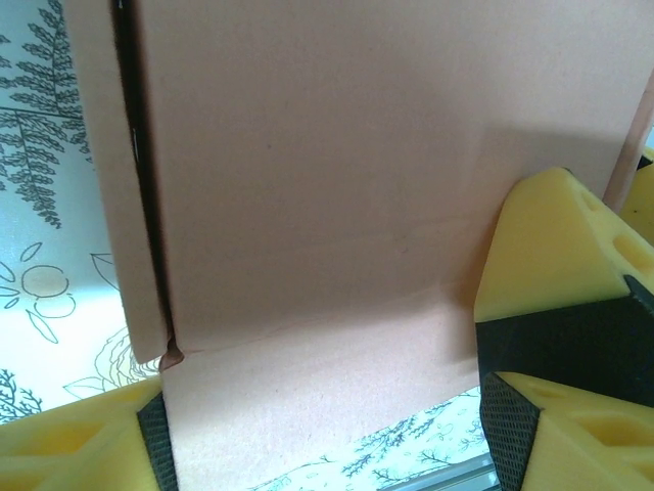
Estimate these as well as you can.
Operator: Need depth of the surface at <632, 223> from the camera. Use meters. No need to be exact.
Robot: About 0.14 meters from the camera.
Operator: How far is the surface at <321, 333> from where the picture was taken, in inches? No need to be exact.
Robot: Looks like 4 inches.
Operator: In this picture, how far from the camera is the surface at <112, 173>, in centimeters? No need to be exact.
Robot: Roughly 6 centimeters.
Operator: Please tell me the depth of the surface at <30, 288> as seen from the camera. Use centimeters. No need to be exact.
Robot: Roughly 11 centimeters.
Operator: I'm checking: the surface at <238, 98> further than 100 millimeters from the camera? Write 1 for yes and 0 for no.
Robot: 0
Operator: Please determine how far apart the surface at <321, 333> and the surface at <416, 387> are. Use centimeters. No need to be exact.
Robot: They're about 4 centimeters apart.
